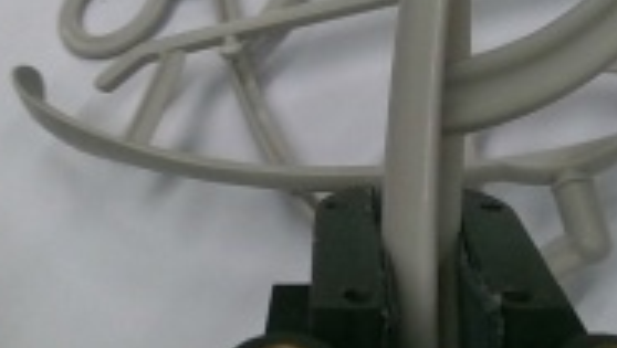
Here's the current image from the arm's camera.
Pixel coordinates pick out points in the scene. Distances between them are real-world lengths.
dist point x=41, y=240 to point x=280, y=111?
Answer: 11.5 centimeters
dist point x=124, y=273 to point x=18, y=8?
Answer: 18.3 centimeters
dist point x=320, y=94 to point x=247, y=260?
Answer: 7.7 centimeters
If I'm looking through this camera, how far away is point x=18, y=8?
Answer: 39.0 centimeters
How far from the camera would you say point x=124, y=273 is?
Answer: 28.6 centimeters
